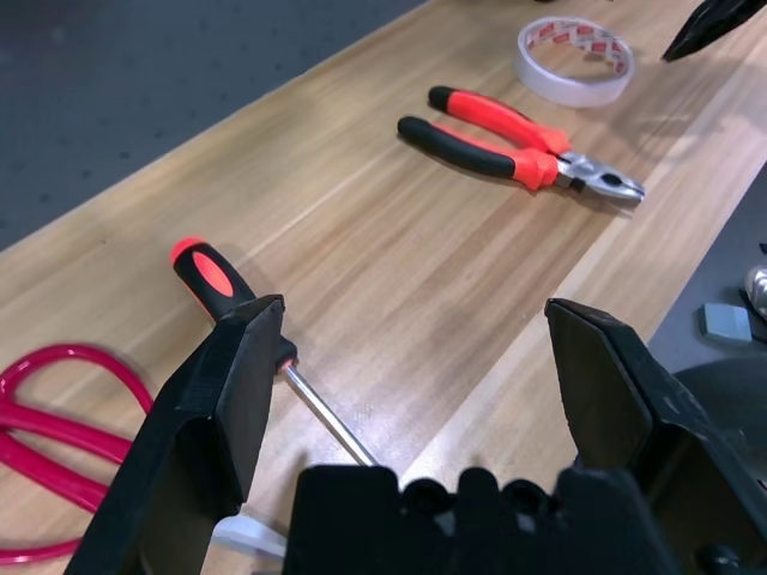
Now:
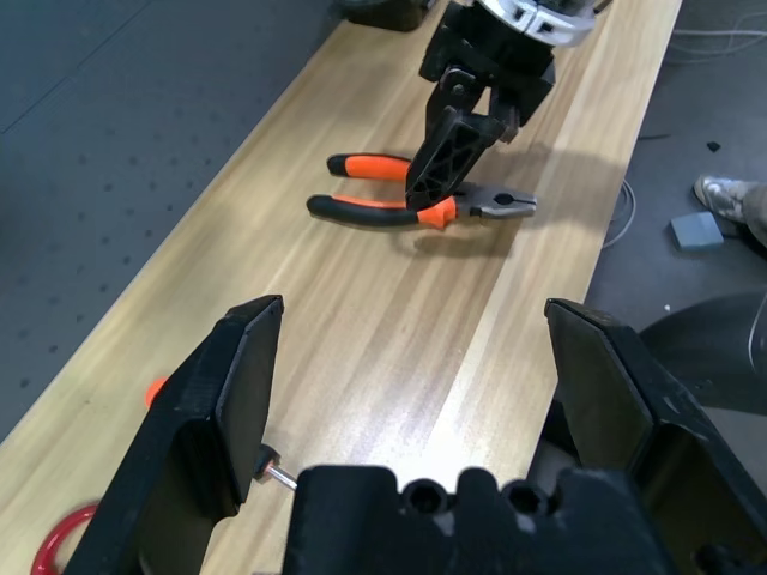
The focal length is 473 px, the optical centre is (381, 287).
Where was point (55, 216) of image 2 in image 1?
[143, 25]
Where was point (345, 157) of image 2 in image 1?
[451, 91]
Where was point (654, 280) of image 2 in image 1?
[672, 357]
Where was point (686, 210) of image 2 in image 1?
[721, 300]
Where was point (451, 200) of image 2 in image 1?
[555, 162]
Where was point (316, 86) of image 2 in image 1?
[435, 21]
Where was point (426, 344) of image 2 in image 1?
[489, 298]
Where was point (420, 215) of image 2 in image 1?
[517, 167]
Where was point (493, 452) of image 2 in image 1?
[535, 431]
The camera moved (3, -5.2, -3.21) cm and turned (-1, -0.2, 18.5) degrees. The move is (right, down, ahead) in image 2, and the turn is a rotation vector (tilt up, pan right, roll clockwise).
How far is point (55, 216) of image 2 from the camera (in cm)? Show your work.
Match in image 1: (143, 25)
Lens distortion: small
Corrected for the turn = (143, 25) rotated by (1, 0.2, -18.5) degrees = (71, 105)
Parallax in y = 105 − 216 = -111 px
Pixels from centre = 105 − 287 = -182 px
Depth = (focal length × move down − pixels from centre × move ahead) ÷ parallax = (473 × (-5.2) − (-182) × (-3.21)) ÷ (-111) = (-2459.6 − 584.22) ÷ (-111) = -3043.82 ÷ (-111) = 27.4 cm
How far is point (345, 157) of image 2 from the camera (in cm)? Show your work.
Match in image 1: (451, 91)
Lens distortion: small
Corrected for the turn = (451, 91) rotated by (1, 0.2, -18.5) degrees = (386, 69)
Parallax in y = 69 − 157 = -88 px
Pixels from centre = 69 − 287 = -218 px
Depth = (focal length × move down − pixels from centre × move ahead) ÷ parallax = (473 × (-5.2) − (-218) × (-3.21)) ÷ (-88) = (-2459.6 − 699.78) ÷ (-88) = -3159.38 ÷ (-88) = 35.9 cm
